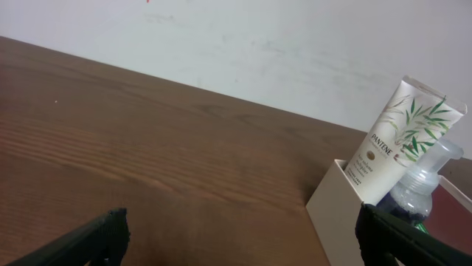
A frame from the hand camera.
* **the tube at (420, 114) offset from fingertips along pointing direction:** 13.6 cm
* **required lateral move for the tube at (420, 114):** right
